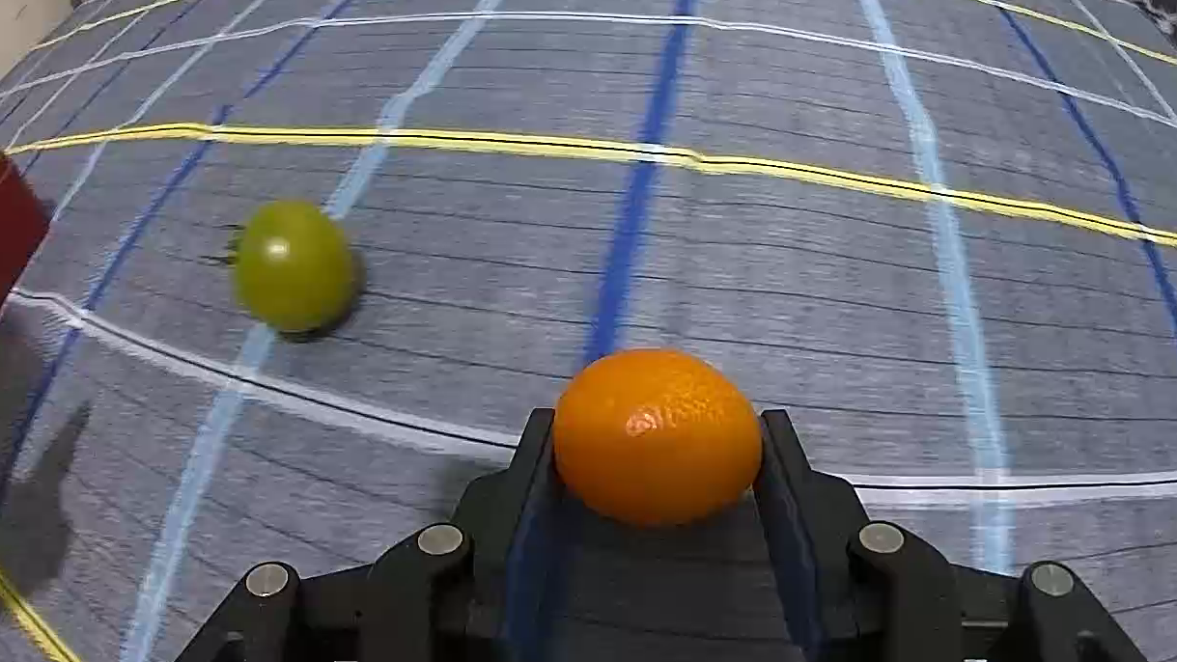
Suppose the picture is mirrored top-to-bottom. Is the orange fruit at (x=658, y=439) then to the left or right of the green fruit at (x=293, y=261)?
right
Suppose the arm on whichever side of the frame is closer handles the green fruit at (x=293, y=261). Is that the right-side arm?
no
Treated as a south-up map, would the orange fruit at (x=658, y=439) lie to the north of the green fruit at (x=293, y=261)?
yes
